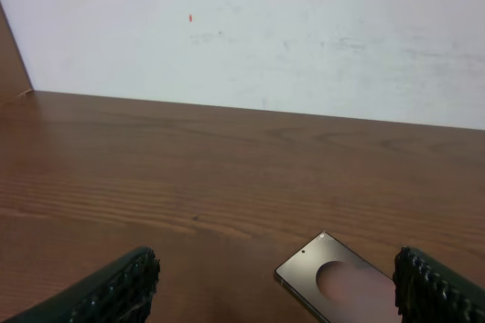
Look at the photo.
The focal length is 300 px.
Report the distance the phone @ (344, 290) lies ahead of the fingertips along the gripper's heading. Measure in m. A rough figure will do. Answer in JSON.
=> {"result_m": 0.12}
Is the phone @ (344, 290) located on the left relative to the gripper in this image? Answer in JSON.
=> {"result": false}
